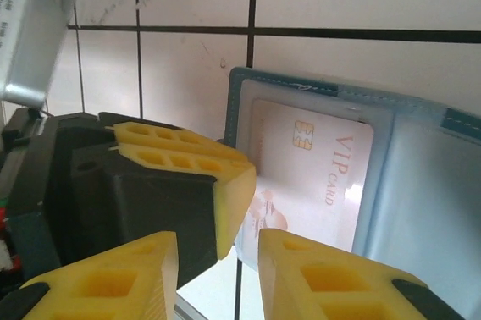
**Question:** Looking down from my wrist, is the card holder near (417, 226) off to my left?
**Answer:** no

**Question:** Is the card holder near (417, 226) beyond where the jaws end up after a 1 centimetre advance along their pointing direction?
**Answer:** yes

